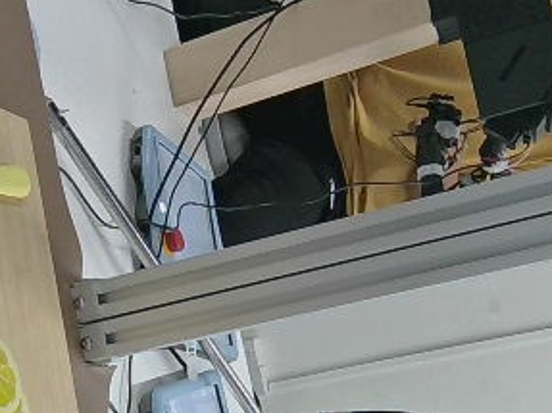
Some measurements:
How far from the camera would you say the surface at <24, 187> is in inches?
24.8 inches.
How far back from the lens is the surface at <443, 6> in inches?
That's 50.3 inches.
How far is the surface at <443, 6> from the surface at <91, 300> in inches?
My estimate is 30.7 inches.
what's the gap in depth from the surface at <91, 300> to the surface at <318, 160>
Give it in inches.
It's 42.0 inches farther away.
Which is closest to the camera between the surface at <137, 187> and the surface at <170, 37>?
The closer one is the surface at <137, 187>.
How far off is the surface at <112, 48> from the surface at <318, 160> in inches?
Around 25.3 inches.
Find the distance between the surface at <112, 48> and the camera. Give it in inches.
I'd estimate 47.0 inches.
